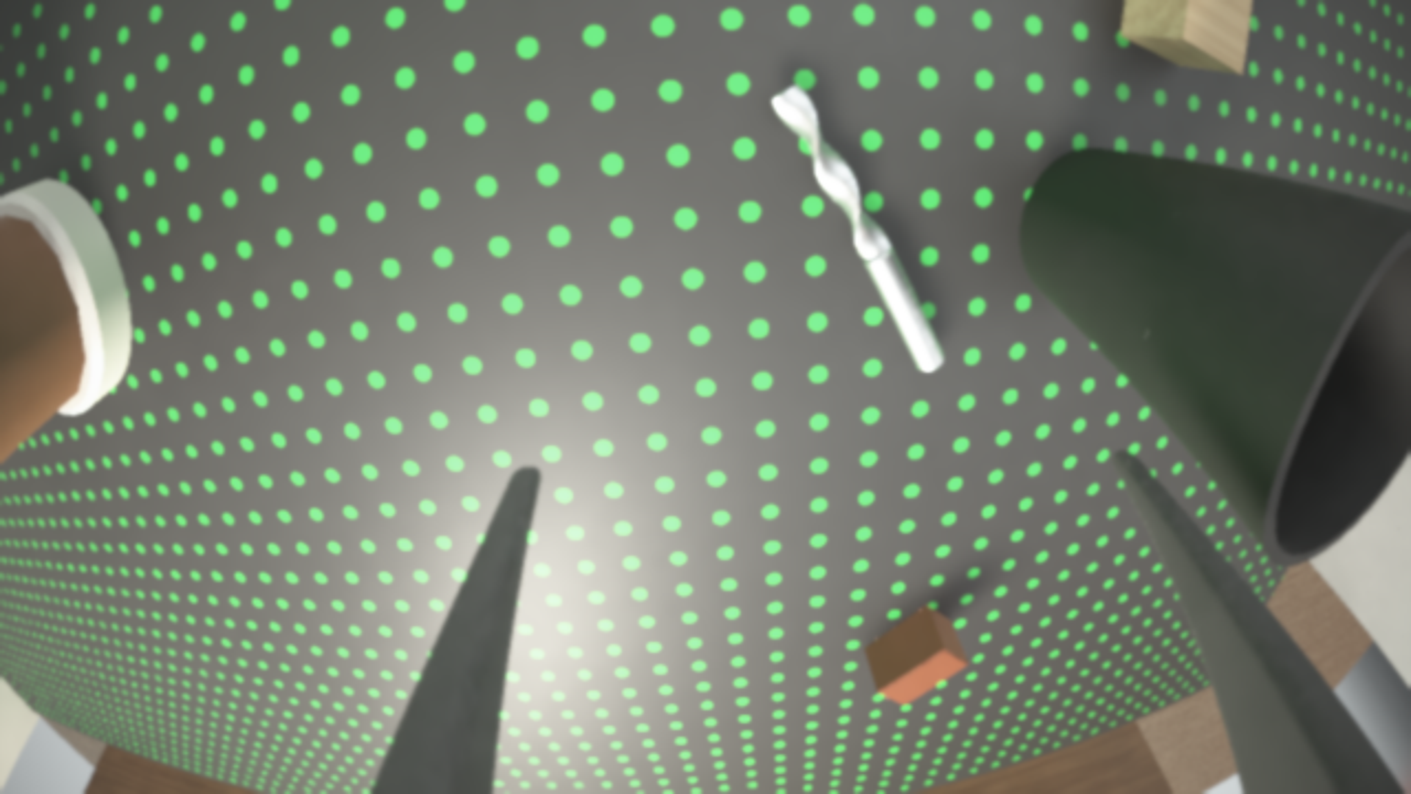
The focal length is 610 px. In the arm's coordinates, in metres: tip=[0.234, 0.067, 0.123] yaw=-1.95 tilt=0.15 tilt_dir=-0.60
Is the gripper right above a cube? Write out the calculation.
Cube: pixel (1191, 31)
Going straight down, the gripper lands at: (780, 297)
Error right in the picture ~ 0.105 m
Error up in the picture ~ 0.090 m
Picture right, in the arm's axes = (cos(yaw), sin(yaw)) = (cos(-1.95), sin(-1.95)) = (-0.370, -0.929)
Picture up, in the arm's axes = (-sin(yaw), cos(yaw)) = (0.929, -0.370)
Move = error right * picture right + error up * picture up = 0.105 * (-0.370, -0.929) + 0.090 * (0.929, -0.370) = (0.045, -0.131) m
Goal = tip + move = (0.234, 0.067) + (0.045, -0.131) = (0.279, -0.064) m
Distance to move = sqrt(0.045**2 + (-0.131)**2) = 0.139 m
Lined up (within 0.02 m)? 0.139 >= 0.02, so no
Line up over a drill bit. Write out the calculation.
Drill bit: pixel (867, 230)
Going straight down, the gripper lands at: (780, 297)
Error right in the picture ~ 0.022 m
Error up in the picture ~ 0.022 m
Picture right, in the arm's axes = (cos(yaw), sin(yaw)) = (cos(-1.95), sin(-1.95)) = (-0.370, -0.929)
Picture up, in the arm's axes = (-sin(yaw), cos(yaw)) = (0.929, -0.370)
Move = error right * picture right + error up * picture up = 0.022 * (-0.370, -0.929) + 0.022 * (0.929, -0.370) = (0.012, -0.029) m
Goal = tip + move = (0.234, 0.067) + (0.012, -0.029) = (0.246, 0.038) m
Distance to move = sqrt(0.012**2 + (-0.029)**2) = 0.031 m
Already lined up (within 0.02 m)? 0.031 >= 0.02, so no
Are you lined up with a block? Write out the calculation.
Block: pixel (916, 656)
Going straight down, the gripper lands at: (780, 297)
Error right in the picture ~ 0.063 m
Error up in the picture ~ -0.142 m
Picture right, in the arm's axes = (cos(yaw), sin(yaw)) = (cos(-1.95), sin(-1.95)) = (-0.370, -0.929)
Picture up, in the arm's axes = (-sin(yaw), cos(yaw)) = (0.929, -0.370)
Move = error right * picture right + error up * picture up = 0.063 * (-0.370, -0.929) + (-0.142) * (0.929, -0.370) = (-0.155, -0.006) m
Goal = tip + move = (0.234, 0.067) + (-0.155, -0.006) = (0.079, 0.061) m
Distance to move = sqrt((-0.155)**2 + (-0.006)**2) = 0.155 m
Lined up (within 0.02 m)? 0.155 >= 0.02, so no
